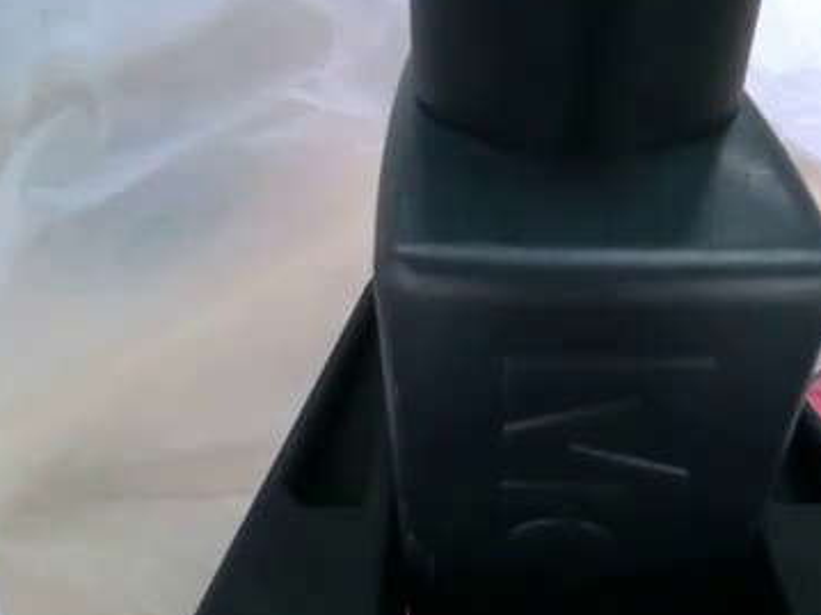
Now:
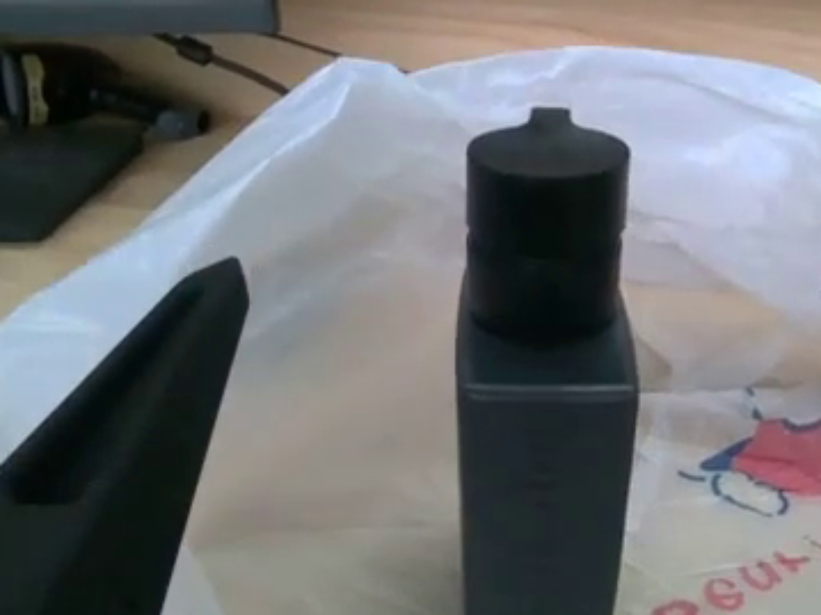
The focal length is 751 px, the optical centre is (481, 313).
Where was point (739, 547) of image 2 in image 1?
out of view
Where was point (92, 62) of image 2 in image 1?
out of view
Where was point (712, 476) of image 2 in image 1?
hidden
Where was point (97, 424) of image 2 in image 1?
on the gripper
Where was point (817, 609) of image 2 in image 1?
out of view
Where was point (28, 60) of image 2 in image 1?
out of view
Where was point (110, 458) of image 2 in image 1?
on the gripper
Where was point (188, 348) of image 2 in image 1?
on the gripper
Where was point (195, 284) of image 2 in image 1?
on the gripper
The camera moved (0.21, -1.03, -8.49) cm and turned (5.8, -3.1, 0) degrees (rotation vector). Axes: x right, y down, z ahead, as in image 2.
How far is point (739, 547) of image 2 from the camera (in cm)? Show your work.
Match in image 1: out of view, so can't triangulate
Estimated depth ~ 23.5 cm
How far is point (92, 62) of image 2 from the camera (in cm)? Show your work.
Match in image 1: out of view, so can't triangulate
Estimated depth ~ 59.6 cm
